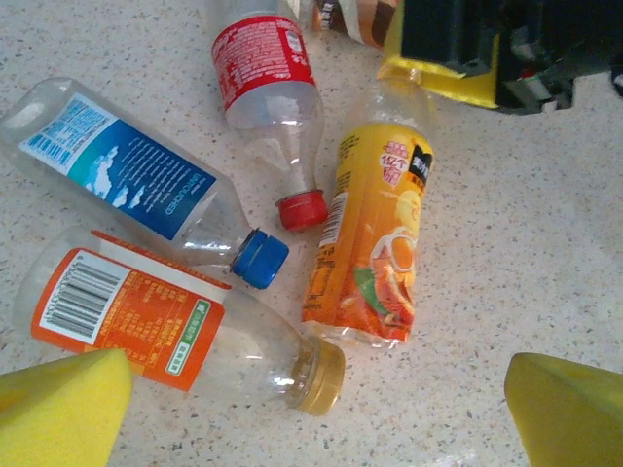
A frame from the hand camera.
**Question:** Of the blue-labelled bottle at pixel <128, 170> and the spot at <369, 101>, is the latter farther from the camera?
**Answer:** Yes

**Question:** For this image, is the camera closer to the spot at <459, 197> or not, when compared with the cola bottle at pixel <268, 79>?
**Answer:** No

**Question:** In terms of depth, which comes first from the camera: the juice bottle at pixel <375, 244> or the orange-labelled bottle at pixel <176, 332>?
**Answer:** The orange-labelled bottle, it seems.

